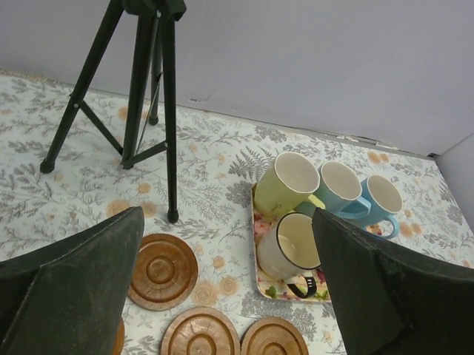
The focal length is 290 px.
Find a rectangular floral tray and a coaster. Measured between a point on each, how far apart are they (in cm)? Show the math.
Rectangular floral tray: at (274, 288), depth: about 47.0 cm
Coaster: at (165, 274), depth: about 42.1 cm
Gap across the image: about 17.0 cm
Depth gap = 47.0 - 42.1 = 4.9 cm
Total distance = sqrt(gap across the image^2 + depth gap^2) = sqrt(17.0^2 + 4.9^2) = 17.7 cm
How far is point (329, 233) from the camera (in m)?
0.126
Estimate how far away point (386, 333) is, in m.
0.081
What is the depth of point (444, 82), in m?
0.656
